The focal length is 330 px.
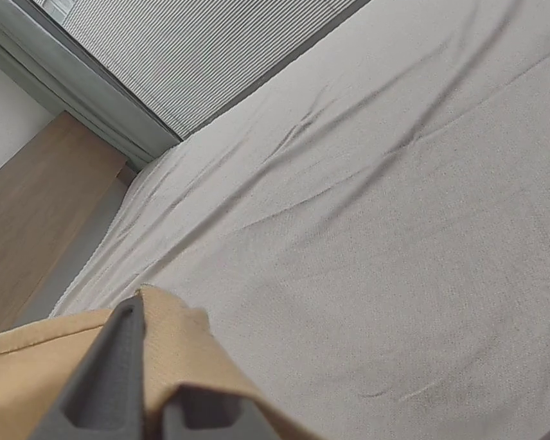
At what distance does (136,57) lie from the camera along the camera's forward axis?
3.947ft

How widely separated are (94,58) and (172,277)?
1.139 meters

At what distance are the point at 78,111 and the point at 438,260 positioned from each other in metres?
1.428

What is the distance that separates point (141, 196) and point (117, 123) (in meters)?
0.365

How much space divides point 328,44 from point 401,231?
712 millimetres

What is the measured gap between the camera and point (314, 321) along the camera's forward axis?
1.362ft

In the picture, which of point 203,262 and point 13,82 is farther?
point 13,82

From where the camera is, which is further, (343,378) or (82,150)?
(82,150)

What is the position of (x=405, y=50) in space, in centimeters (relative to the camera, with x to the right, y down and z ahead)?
(27.4, -30.6, 61.4)

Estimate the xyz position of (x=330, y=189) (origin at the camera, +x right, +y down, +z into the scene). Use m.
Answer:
(0.087, -0.045, 0.540)

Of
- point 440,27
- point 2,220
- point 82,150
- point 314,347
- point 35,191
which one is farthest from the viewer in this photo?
point 82,150

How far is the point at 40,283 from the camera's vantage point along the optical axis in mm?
962

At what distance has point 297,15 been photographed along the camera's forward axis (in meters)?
1.076

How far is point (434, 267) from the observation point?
357mm

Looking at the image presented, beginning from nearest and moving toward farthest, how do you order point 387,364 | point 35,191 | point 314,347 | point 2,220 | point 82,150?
point 387,364, point 314,347, point 2,220, point 35,191, point 82,150

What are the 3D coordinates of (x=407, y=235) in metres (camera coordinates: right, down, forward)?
(0.152, 0.022, 0.402)

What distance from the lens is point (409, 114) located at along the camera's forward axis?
1.673 ft

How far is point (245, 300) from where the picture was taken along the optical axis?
515mm

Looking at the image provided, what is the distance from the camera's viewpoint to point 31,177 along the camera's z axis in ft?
3.396

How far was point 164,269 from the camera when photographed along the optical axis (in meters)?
0.725

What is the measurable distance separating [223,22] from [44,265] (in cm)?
111.8

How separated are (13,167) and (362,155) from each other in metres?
1.193

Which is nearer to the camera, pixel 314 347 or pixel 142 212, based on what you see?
pixel 314 347
